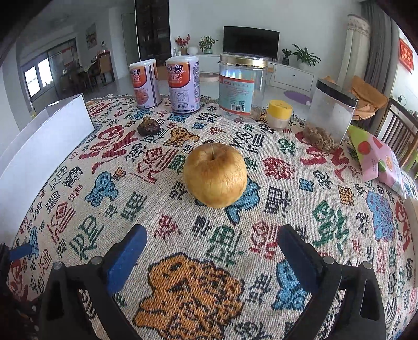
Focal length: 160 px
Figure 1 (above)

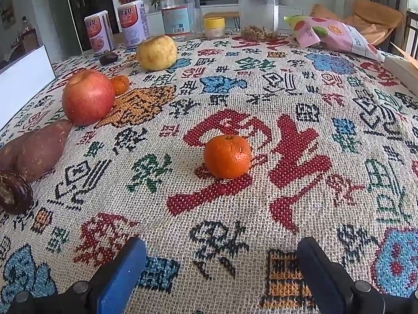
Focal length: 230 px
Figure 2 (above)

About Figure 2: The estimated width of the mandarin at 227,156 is three centimetres.
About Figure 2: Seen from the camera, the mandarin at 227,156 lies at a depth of fourteen centimetres.
